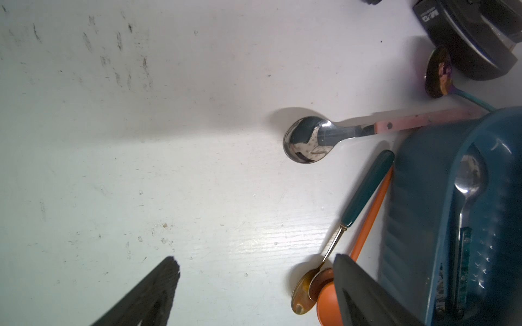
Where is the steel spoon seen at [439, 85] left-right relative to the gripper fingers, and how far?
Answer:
Approximately 0.173 meters right.
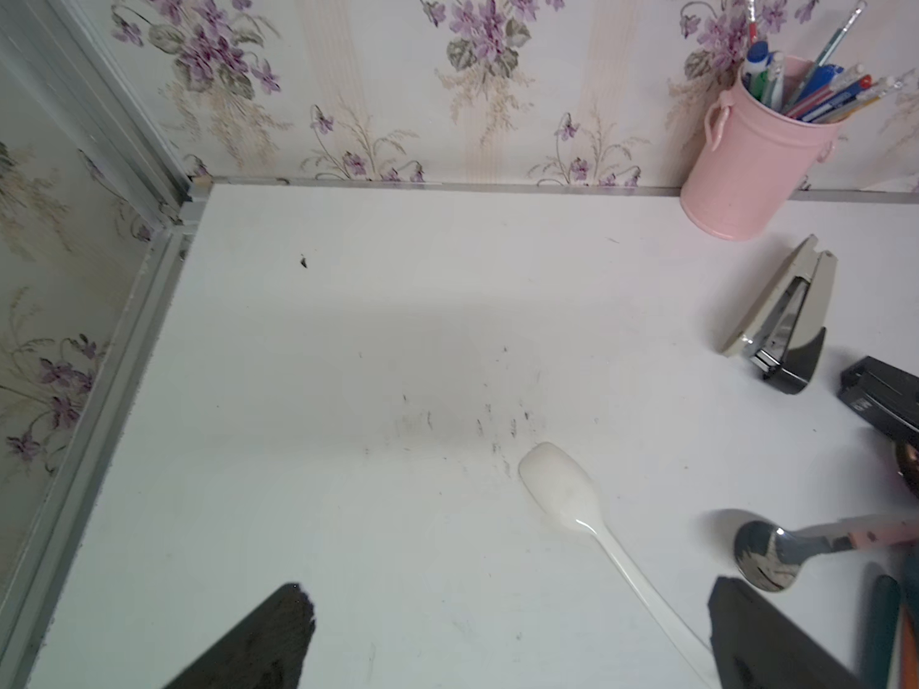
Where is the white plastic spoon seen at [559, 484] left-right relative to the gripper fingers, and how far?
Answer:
Approximately 0.031 meters right.
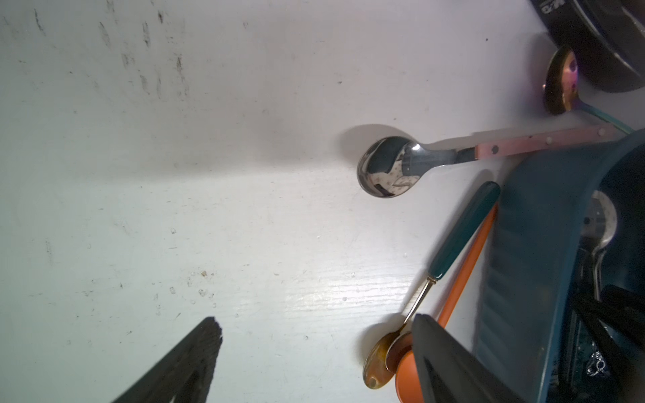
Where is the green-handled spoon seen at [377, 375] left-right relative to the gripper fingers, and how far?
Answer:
Approximately 0.050 meters right.
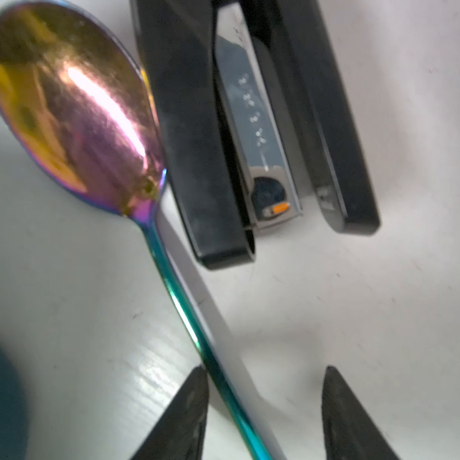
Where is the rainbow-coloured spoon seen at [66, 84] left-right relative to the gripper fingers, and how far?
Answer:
Approximately 0.050 meters left.
